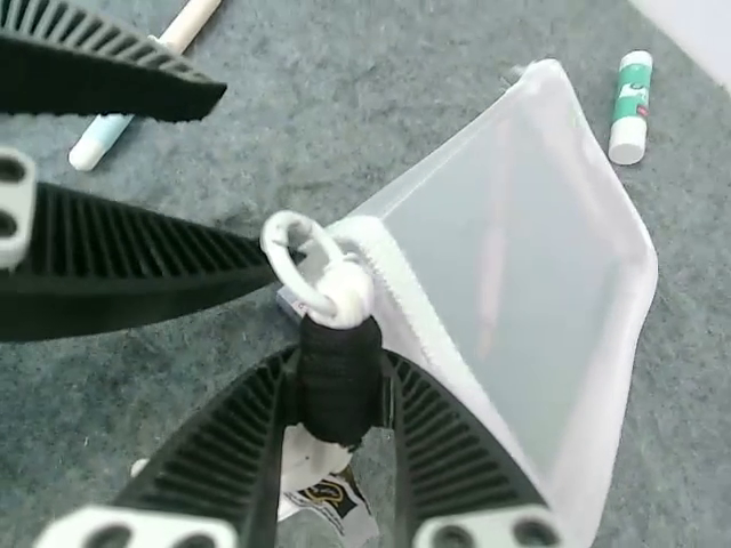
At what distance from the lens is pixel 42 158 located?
240 millimetres

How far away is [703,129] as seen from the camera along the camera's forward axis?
0.34 m

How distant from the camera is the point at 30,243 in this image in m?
0.10

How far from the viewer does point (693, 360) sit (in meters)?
0.28

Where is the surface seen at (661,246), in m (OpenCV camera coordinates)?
(0.165, -0.017, 0.299)

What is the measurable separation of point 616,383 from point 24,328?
25.0 cm

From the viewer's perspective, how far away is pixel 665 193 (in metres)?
0.32

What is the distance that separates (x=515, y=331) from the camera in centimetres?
25.7

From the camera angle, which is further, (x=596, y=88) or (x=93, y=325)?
(x=596, y=88)

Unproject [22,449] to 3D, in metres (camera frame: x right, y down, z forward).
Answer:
(-0.137, 0.067, 0.199)

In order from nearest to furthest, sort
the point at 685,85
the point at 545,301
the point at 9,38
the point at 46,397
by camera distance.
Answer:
the point at 9,38 → the point at 46,397 → the point at 545,301 → the point at 685,85

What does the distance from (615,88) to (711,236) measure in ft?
0.37

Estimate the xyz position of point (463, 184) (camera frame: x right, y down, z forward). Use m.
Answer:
(0.045, -0.047, 0.269)

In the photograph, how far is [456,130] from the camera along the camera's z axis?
0.975 ft

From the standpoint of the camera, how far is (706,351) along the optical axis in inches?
11.05

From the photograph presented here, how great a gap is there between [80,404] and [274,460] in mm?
149

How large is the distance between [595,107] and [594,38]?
61 millimetres

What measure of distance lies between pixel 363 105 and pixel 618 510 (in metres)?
0.24

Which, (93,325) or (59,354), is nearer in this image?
(93,325)

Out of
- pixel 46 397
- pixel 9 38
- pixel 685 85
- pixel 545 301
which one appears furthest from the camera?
pixel 685 85

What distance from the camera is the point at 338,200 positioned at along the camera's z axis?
265 mm

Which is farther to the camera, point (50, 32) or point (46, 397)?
point (46, 397)

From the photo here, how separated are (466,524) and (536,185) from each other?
0.782 ft
